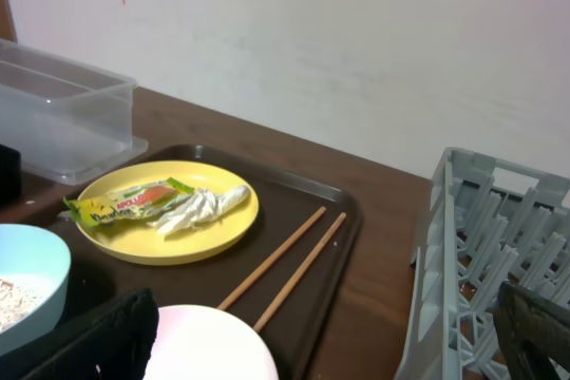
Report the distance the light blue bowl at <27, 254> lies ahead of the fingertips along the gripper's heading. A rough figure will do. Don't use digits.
sixteen centimetres
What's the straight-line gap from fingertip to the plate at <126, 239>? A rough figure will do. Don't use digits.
thirty-one centimetres
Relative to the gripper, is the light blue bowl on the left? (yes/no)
yes
